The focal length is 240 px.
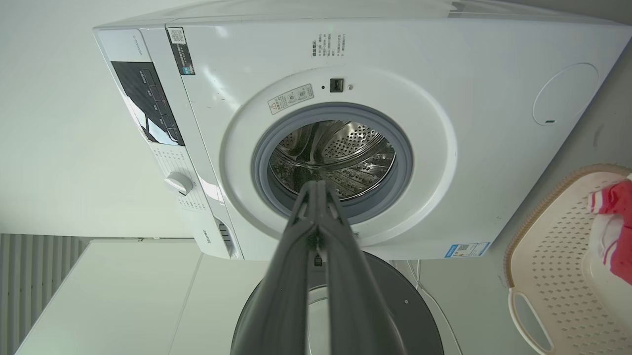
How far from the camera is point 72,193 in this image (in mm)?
1225

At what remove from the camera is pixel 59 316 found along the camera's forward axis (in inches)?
43.90

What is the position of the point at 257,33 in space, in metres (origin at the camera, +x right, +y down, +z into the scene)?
(-0.075, -0.195, 0.336)

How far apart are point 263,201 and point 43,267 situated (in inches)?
70.90

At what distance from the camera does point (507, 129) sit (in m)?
0.436

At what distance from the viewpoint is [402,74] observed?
0.371 meters

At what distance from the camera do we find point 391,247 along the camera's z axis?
0.671 meters

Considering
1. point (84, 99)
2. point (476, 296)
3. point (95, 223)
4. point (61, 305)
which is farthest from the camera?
point (95, 223)

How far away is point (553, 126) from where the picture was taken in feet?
1.429

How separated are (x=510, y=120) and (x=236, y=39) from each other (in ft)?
1.559

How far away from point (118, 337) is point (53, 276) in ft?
2.656

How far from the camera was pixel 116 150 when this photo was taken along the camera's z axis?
3.497 feet

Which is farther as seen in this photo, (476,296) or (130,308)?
(130,308)

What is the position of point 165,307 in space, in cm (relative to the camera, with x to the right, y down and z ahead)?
(-71.4, 64.7, 117.0)

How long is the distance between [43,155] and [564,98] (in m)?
1.798

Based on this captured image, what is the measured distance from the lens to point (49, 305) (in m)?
1.150

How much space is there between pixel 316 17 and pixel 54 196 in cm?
167.4

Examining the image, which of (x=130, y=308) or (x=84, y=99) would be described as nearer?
(x=84, y=99)

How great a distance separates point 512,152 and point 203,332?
51.86 inches

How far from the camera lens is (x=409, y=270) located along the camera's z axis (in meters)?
1.359

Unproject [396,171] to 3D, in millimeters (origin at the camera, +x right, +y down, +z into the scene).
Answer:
(188, -8, 551)

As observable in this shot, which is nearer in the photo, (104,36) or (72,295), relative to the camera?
(104,36)

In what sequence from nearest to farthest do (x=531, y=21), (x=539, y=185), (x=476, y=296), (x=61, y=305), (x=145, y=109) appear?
(x=531, y=21) → (x=145, y=109) → (x=539, y=185) → (x=476, y=296) → (x=61, y=305)
